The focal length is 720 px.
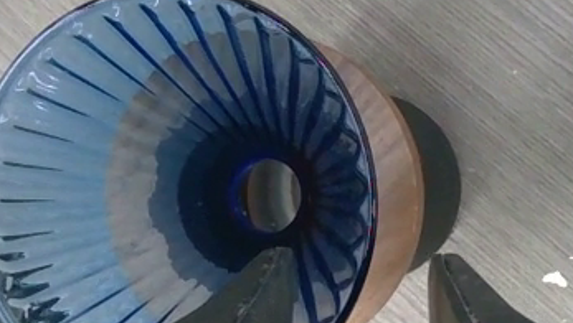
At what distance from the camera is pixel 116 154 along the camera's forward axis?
197 mm

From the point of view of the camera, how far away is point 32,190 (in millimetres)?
182

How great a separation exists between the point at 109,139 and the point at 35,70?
0.096 ft

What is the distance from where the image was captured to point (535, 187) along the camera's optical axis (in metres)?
0.318

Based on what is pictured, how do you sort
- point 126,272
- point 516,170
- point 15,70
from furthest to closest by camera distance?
point 516,170, point 126,272, point 15,70

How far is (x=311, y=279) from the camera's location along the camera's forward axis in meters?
0.178

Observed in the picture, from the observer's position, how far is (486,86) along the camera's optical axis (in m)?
0.326

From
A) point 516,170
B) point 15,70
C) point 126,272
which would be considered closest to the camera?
point 15,70

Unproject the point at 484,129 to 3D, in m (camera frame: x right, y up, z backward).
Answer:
(0.093, 0.015, -0.327)

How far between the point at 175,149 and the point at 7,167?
0.155ft

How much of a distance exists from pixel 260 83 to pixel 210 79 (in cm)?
1.4

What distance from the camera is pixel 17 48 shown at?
42.1 cm

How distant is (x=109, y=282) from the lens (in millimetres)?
190

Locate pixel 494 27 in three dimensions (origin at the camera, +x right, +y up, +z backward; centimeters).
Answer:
(9.7, 6.3, -32.4)

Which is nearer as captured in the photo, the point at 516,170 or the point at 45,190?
the point at 45,190

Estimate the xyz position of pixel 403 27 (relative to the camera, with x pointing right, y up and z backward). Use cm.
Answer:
(5.7, 6.4, -34.0)

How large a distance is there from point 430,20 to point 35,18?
222 millimetres

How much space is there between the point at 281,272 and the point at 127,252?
0.079 meters

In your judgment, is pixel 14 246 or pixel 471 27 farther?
pixel 471 27

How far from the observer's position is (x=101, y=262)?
0.192m

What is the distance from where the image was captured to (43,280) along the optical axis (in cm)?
17.8

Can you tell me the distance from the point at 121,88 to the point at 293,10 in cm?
19.0

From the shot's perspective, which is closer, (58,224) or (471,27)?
(58,224)
